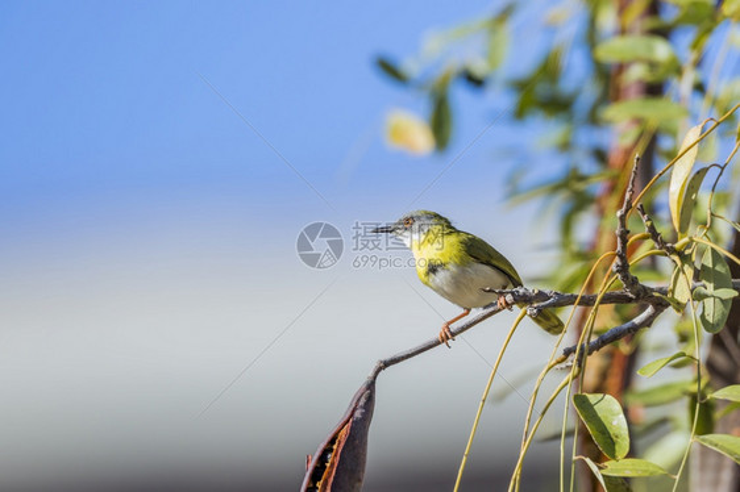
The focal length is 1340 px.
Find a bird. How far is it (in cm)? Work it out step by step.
Pixel: (460, 267)
Endpoints: (395, 221), (558, 333)
Size in the image = √((558 − 395)² + (333 − 221)²) = 198 px
True size ≈ 10.8 cm
Distance from the camera = focal length × true size / size in the image = 1340 × 10.8 / 198 = 73.1 cm
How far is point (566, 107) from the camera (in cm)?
74.6
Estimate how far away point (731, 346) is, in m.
0.562
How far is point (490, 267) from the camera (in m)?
0.729
